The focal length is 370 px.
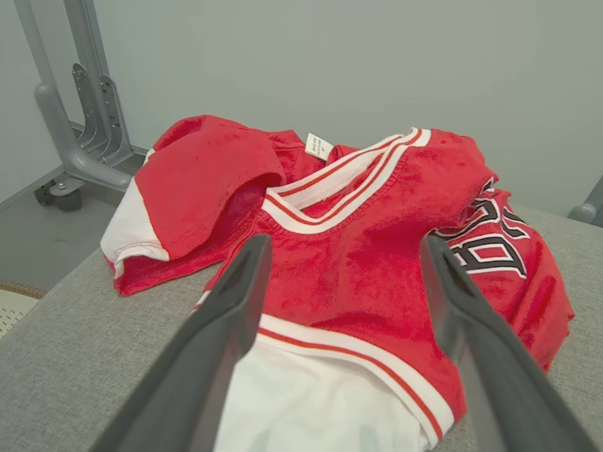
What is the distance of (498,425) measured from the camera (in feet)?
0.191

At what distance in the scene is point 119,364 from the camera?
216 mm

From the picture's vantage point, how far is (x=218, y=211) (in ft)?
0.871

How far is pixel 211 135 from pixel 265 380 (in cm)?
21.1

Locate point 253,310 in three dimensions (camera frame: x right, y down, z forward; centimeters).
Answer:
(-1.1, 2.0, 8.7)

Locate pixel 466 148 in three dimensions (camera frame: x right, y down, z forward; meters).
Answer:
(0.115, -0.054, 0.247)

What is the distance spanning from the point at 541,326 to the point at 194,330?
190mm

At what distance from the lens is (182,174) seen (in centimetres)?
30.7

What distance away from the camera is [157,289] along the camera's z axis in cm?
25.7

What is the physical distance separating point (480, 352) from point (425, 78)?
1.960ft

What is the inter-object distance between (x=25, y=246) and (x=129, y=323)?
70.8cm

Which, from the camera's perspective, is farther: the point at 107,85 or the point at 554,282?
the point at 107,85

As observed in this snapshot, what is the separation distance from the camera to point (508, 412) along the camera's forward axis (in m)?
0.059

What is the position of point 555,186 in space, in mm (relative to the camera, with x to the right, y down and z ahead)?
(440, -70, 598)

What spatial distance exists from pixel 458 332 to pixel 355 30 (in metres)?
0.605

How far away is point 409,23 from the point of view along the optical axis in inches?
21.22

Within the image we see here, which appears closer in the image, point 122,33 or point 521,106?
point 521,106

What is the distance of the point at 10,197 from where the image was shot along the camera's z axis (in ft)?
2.404

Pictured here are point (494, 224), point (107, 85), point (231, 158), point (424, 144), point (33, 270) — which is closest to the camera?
point (494, 224)

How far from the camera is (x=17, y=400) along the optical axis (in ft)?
0.659

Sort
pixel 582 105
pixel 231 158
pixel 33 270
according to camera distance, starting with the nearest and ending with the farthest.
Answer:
pixel 231 158
pixel 582 105
pixel 33 270

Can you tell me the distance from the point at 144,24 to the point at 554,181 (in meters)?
0.800

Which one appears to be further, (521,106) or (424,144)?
(521,106)
